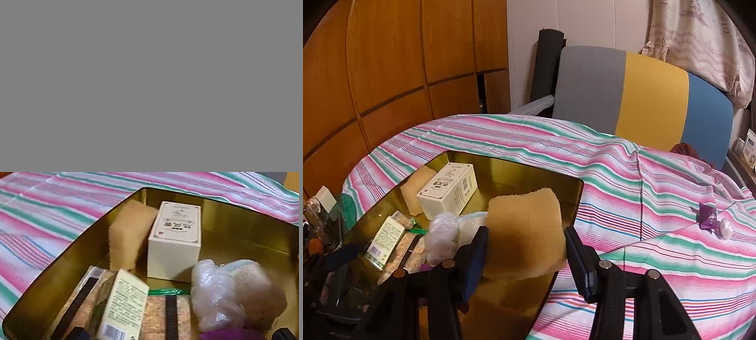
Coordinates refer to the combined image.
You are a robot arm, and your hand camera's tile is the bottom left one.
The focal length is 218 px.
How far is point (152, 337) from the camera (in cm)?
15.3
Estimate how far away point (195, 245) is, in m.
0.21
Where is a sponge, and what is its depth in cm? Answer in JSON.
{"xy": [130, 233], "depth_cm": 21.0}
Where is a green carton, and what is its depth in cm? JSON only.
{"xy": [120, 315], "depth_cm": 14.2}
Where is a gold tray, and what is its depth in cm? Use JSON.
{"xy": [252, 216], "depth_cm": 29.2}
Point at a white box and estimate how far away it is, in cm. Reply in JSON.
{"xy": [176, 239], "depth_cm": 21.1}
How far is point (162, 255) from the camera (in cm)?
21.6
